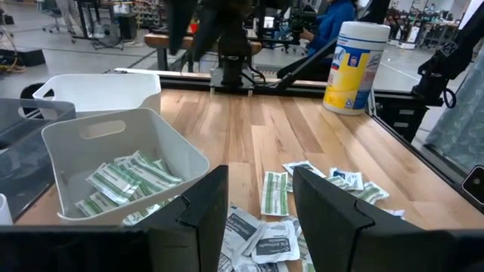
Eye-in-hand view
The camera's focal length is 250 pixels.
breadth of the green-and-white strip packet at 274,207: 3 centimetres
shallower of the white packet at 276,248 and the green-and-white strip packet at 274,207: the white packet
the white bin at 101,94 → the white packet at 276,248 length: 44 centimetres
